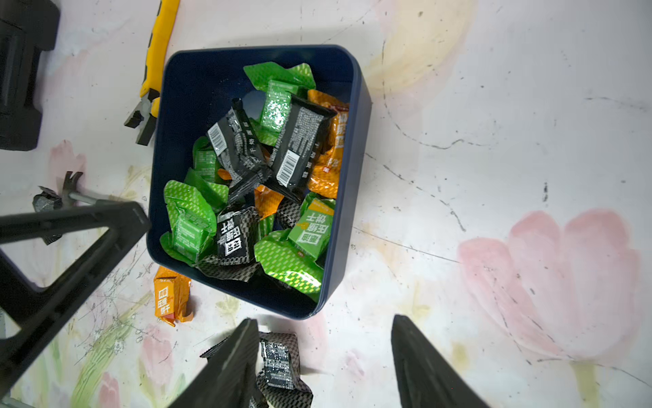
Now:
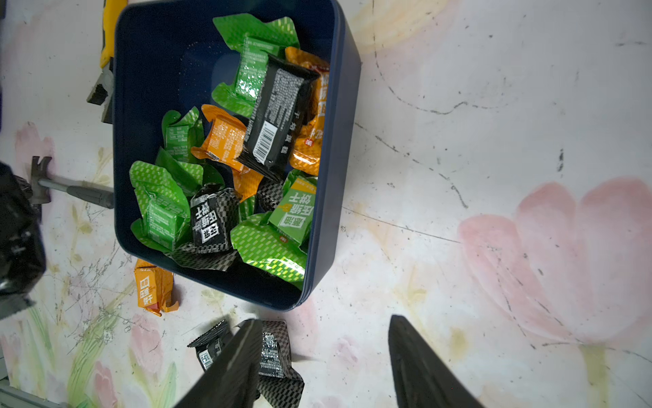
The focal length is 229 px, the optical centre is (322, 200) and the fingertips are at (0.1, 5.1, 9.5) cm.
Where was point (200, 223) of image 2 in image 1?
[225, 238]
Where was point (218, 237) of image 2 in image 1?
[240, 251]
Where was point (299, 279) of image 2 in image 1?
[314, 291]
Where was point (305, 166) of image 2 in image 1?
[321, 189]
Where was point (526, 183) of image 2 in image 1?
[516, 210]
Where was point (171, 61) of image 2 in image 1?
[204, 94]
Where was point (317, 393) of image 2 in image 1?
[324, 406]
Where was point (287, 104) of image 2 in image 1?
[309, 136]
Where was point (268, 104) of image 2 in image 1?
[291, 136]
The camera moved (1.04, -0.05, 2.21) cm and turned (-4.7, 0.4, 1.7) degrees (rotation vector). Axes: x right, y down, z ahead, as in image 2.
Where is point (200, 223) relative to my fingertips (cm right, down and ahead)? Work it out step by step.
Match in image 1: (225, 238)
Lens distortion: small
Corrected for the turn = (225, 238) rotated by (4.7, -0.4, -1.7) degrees = (225, 222)
Parallax in x = 225 - 200 = 25 px
Pixels from centre = 225 - 322 = -97 px
Depth = (focal length × move right - pixels from centre × move ahead) / parallax = (229 × 1.04 - (-97) × 2.21) / 25 = (238.16 - (-214.37)) / 25 = 452.53 / 25 = 18.1 cm
Right of the camera = (x - centre x) × depth / focal length = (200 - 322) × 18.1 / 229 = -9.6 cm
Down from the camera = (y - centre y) × depth / focal length = (223 - 200) × 18.1 / 229 = 1.8 cm
From the fingertips = (right, down, depth) - fingertips = (-9.6, 1.8, 18.1) - (0.1, 5.1, 9.5) = (-9.7, -3.3, 8.6) cm
Is that point where the fingertips would close? no
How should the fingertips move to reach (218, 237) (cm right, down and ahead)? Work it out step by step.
Match in image 1: (240, 251)
Lens distortion: small
Corrected for the turn = (240, 251) rotated by (4.7, -0.4, -1.7) degrees = (241, 234)
Parallax in x = 241 - 218 = 23 px
Pixels from centre = 241 - 322 = -81 px
Depth = (focal length × move right - pixels from centre × move ahead) / parallax = (229 × 1.04 - (-81) × 2.21) / 23 = (238.16 - (-179.01)) / 23 = 417.17 / 23 = 18.1 cm
Right of the camera ≈ -8.2 cm
Down from the camera ≈ 2.7 cm
From the fingertips = (right, down, depth) - fingertips = (-8.2, 2.7, 18.1) - (0.1, 5.1, 9.5) = (-8.3, -2.4, 8.6) cm
Is that point where the fingertips would close? no
